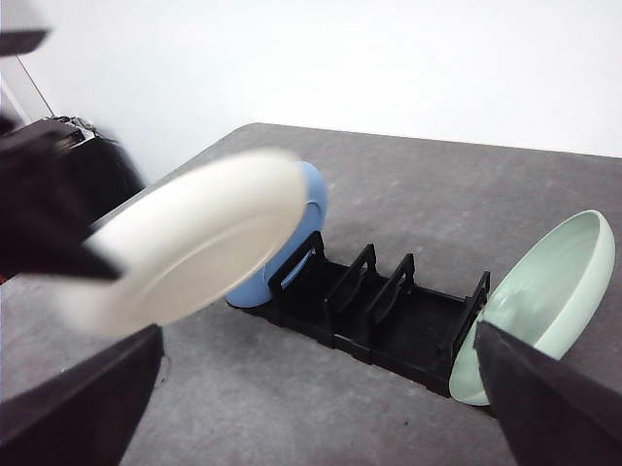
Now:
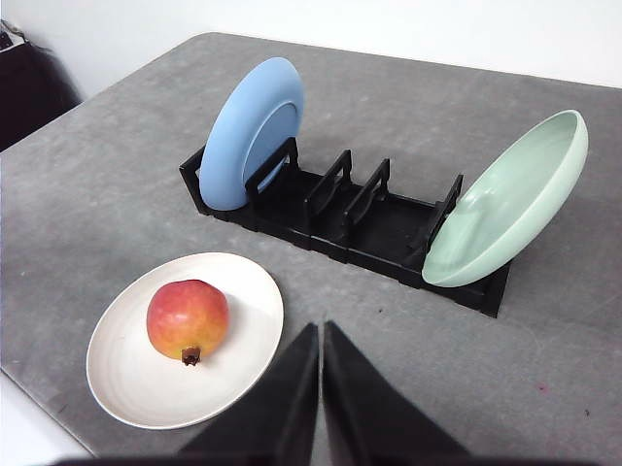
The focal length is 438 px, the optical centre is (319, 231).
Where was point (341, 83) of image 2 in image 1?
[372, 168]
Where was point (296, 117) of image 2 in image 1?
[320, 213]
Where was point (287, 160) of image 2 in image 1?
[312, 253]
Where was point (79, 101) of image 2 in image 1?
[140, 187]
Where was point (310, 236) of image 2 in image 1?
[333, 334]
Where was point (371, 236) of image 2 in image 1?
[398, 334]
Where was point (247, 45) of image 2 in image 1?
[285, 133]
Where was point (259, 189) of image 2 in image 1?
[283, 285]
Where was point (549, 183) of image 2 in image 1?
[568, 301]
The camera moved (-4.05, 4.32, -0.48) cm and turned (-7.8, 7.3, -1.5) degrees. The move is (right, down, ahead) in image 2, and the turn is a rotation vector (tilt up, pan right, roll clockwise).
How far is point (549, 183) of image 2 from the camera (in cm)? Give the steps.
Match in image 1: (568, 301)
Lens distortion: small
Without the rotation = (568, 301) rotated by (7.8, -7.3, 1.5) degrees = (495, 244)
Disparity in y = 244 - 183 = 61 px
Pixels from centre = 244 - 231 = 13 px
Depth = (focal length × move down - pixels from centre × move ahead) / disparity = (438 × 4.32 - 13 × (-0.48)) / 61 = (1892.16 - (-6.24)) / 61 = 1898.4 / 61 = 31.1 cm
